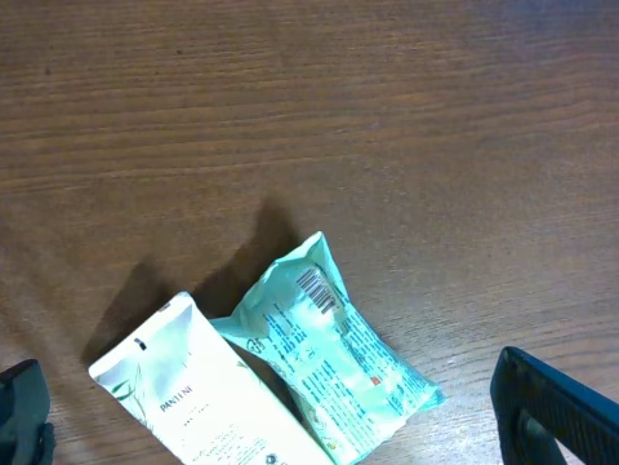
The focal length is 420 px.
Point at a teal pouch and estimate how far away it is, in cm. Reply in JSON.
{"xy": [294, 323], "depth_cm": 21.5}
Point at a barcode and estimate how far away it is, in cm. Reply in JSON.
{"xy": [312, 283], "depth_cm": 22.0}
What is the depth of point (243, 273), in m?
0.24
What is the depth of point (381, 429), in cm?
22.5
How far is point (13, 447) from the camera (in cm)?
8.1
